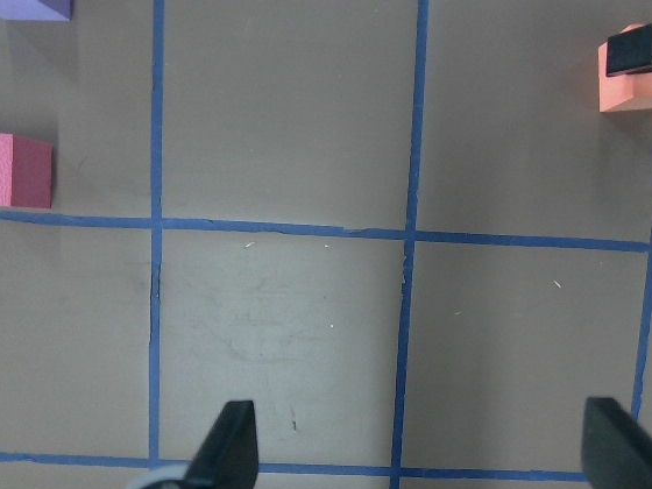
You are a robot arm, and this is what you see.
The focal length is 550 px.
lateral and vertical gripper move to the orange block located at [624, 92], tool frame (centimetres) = 19.2 to the right, 13.1 up
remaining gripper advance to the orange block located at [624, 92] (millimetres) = 348
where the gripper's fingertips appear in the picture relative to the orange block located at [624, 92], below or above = below
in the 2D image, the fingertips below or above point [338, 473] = above
